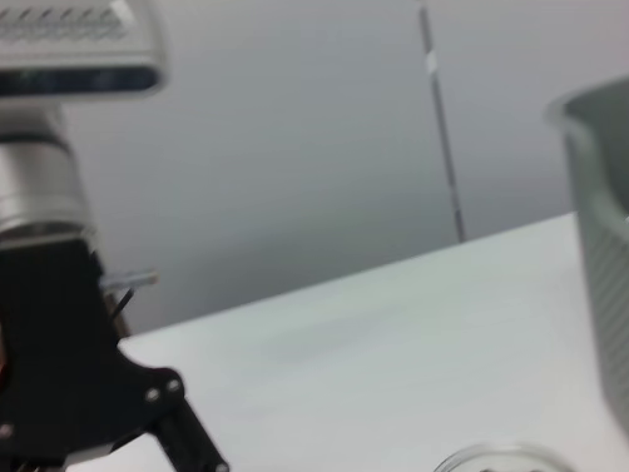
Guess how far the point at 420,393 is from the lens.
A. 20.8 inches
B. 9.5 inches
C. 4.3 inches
A. 20.8 inches
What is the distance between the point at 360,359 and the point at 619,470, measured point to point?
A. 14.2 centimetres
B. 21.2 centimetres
B. 21.2 centimetres
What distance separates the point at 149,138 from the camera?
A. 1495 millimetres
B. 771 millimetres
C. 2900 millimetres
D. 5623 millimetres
B. 771 millimetres
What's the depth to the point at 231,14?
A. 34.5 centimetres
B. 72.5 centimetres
B. 72.5 centimetres
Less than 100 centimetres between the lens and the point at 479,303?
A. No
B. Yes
B. Yes
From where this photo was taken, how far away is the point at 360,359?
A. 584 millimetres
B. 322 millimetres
A. 584 millimetres
